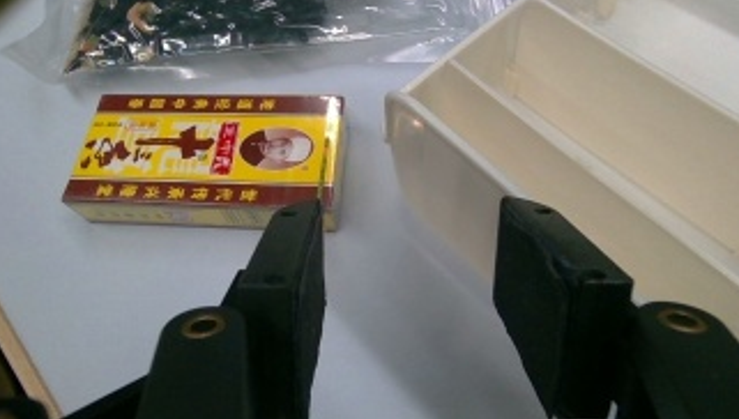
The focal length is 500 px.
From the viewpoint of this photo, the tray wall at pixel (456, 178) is 150 mm away.
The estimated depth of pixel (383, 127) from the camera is 248 mm.
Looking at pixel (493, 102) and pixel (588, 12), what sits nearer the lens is pixel (493, 102).
